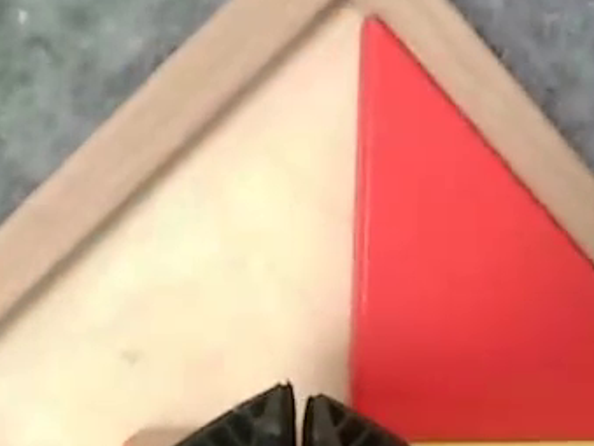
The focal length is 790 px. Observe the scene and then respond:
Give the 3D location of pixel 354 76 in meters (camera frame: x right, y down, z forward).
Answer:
(0.009, -0.024, 0.130)

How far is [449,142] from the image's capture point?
12.7 centimetres

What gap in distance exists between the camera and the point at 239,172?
131mm

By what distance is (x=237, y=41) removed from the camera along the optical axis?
0.409 feet

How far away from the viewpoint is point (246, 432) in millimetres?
111

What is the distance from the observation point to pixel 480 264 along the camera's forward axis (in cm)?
12.9

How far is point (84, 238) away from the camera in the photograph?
0.128 metres

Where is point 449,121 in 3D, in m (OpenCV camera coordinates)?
(0.024, -0.016, 0.126)

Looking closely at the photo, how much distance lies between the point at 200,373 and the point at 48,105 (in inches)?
1.98

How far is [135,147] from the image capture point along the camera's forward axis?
12.6 cm

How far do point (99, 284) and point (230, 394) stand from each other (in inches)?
1.14

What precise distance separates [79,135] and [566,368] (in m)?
0.090

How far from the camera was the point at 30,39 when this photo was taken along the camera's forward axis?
5.14 inches

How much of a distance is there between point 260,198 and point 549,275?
0.050m

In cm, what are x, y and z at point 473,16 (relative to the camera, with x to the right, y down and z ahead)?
(2.9, -3.4, 13.3)

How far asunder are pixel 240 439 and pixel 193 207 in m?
0.041

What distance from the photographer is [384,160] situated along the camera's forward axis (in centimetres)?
12.7
